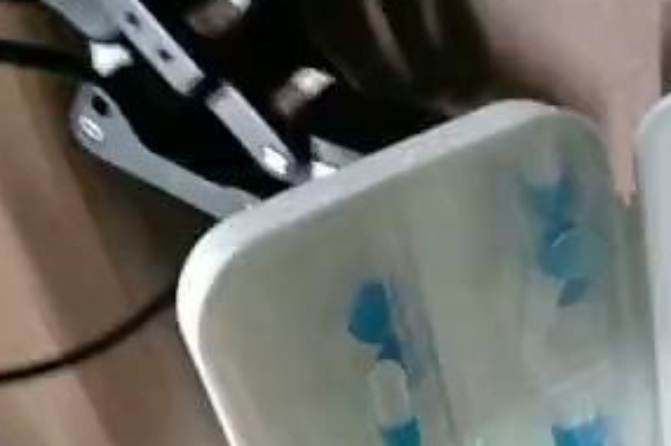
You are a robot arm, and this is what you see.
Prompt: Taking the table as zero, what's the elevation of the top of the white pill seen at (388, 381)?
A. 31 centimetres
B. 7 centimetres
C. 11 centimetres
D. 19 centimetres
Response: B.

